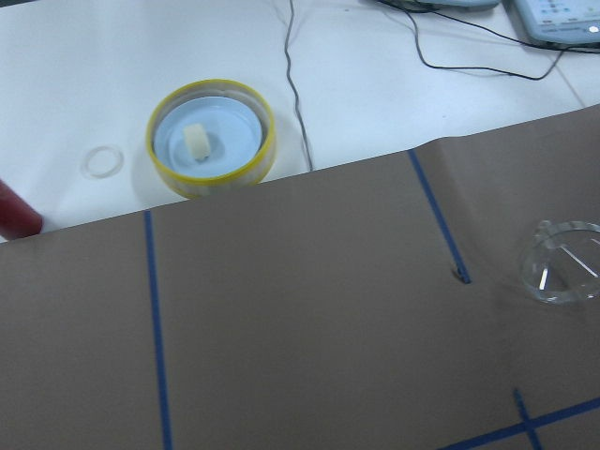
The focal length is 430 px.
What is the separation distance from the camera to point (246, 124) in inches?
29.16

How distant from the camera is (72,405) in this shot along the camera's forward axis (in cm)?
50.9

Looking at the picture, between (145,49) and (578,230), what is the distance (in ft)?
2.731

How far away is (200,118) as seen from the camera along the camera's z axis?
0.745 m

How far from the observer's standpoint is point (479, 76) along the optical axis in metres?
0.860

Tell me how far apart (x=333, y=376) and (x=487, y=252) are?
10.47 inches

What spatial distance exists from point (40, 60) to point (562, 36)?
1046 millimetres

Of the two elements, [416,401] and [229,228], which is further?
[229,228]

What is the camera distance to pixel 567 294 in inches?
21.94

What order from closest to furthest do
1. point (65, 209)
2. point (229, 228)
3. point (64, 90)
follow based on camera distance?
point (229, 228)
point (65, 209)
point (64, 90)

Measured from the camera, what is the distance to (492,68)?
86.8 cm

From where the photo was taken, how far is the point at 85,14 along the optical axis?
92.8 cm

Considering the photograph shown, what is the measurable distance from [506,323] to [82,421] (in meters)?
0.522

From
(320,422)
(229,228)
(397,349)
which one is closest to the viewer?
(320,422)

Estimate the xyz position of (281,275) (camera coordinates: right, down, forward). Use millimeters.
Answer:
(-24, 64, 574)

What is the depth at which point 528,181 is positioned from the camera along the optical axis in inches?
24.88

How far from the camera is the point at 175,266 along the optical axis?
582 millimetres

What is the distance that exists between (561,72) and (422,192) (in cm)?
48.8

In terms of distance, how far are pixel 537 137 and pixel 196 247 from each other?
1.756 ft

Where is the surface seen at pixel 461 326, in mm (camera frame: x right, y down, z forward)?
(201, 124, 542)

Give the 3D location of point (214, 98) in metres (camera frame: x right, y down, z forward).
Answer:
(-0.148, -0.222, 0.754)

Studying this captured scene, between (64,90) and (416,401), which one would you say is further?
(64,90)

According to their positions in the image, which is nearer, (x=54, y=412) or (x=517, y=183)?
(x=54, y=412)
